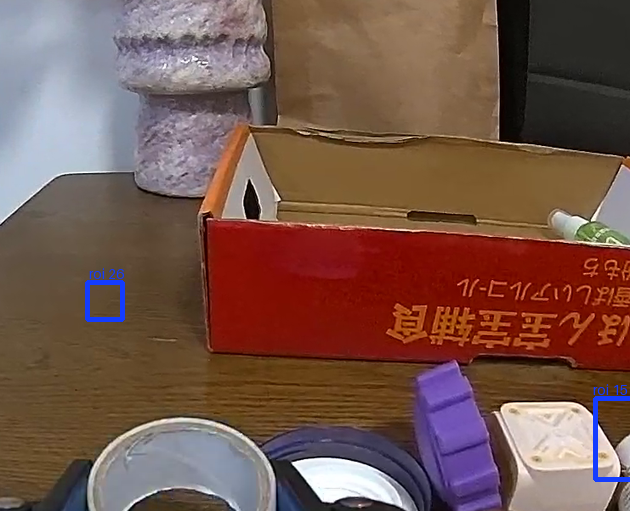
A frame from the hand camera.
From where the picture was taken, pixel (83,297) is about 36.0 cm away.
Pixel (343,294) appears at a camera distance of 29.5 cm.
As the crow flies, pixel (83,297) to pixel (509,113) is 40.3 cm.
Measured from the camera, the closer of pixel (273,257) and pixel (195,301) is pixel (273,257).
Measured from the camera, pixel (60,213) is 50.0 cm away.
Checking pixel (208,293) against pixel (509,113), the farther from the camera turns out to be pixel (509,113).
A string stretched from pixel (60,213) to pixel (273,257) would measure 29.0 cm.
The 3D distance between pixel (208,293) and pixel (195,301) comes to 6.8 cm.
